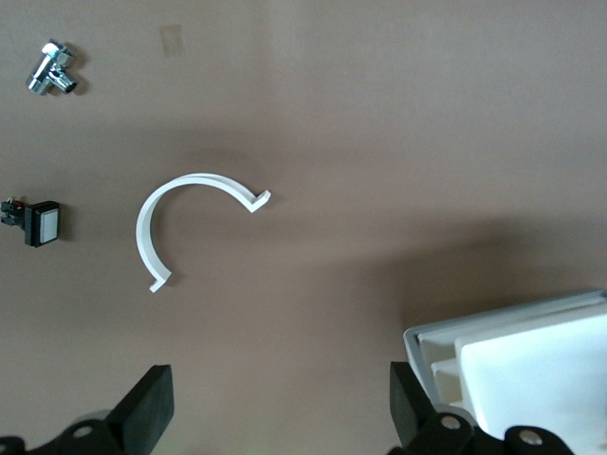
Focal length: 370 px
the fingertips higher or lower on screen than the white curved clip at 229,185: lower
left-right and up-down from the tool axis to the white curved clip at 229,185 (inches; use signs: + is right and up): (-3.2, 3.6)
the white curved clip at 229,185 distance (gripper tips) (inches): 11.8
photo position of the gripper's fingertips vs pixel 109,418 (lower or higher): higher
